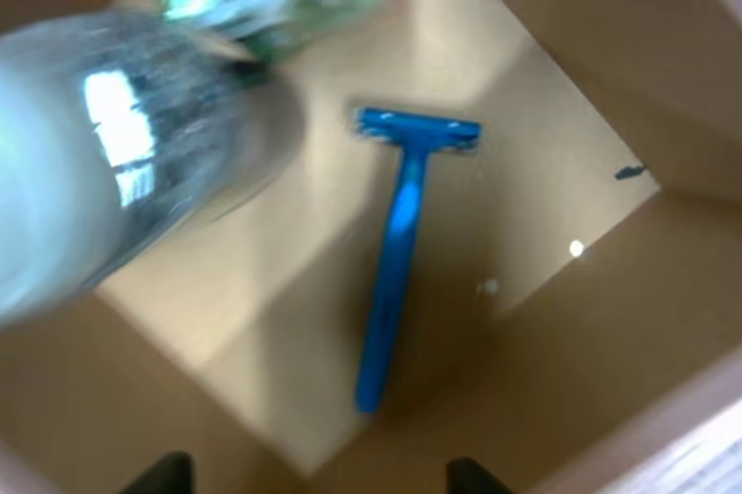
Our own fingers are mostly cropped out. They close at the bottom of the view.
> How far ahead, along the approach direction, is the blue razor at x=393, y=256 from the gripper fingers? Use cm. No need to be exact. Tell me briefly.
Estimated 11 centimeters.
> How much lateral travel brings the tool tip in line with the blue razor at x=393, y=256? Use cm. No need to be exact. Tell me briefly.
Approximately 3 centimeters right.
